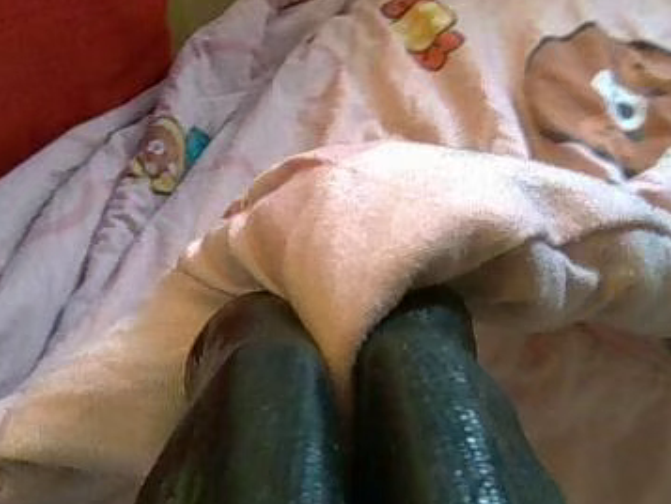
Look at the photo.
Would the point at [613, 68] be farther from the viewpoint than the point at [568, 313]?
Yes
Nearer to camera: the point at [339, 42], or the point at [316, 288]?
The point at [316, 288]
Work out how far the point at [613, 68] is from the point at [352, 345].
About 61 centimetres
